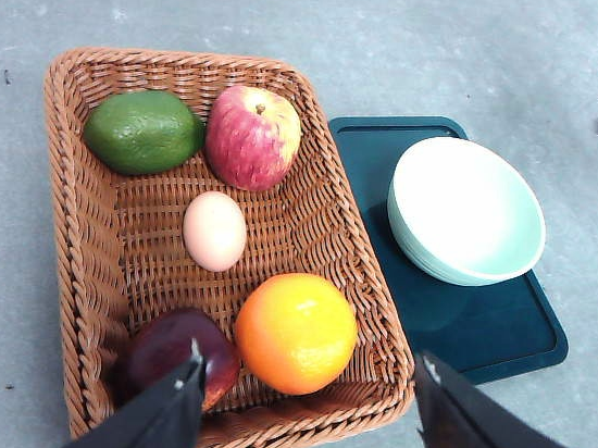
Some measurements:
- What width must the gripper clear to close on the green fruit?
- ~5.7 centimeters
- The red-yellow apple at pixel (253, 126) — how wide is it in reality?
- ~6.7 centimeters
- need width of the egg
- ~4.3 centimeters
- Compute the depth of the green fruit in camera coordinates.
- ~34.0 centimeters
